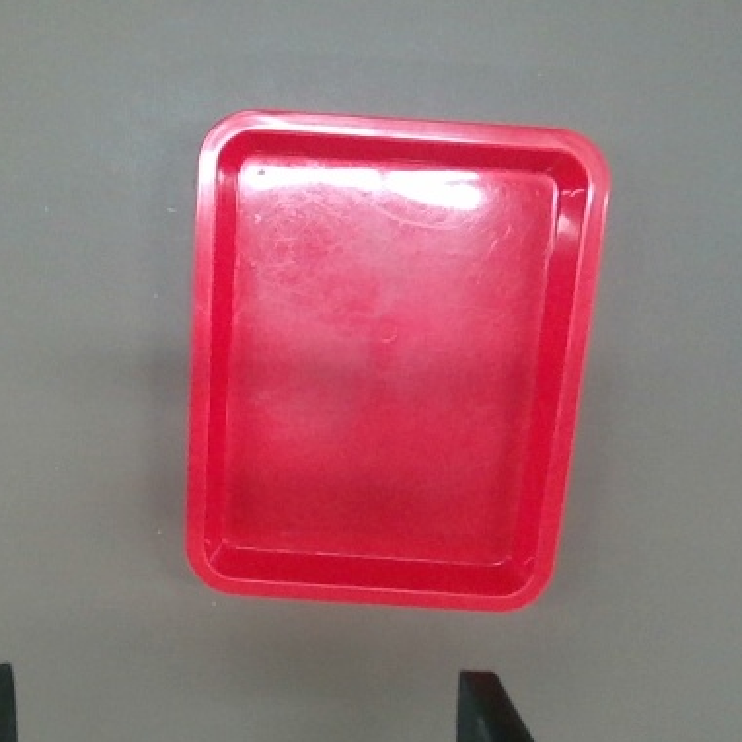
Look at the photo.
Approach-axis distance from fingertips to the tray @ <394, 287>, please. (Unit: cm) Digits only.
37.1
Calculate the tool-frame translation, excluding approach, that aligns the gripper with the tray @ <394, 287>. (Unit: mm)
84 right; 104 up
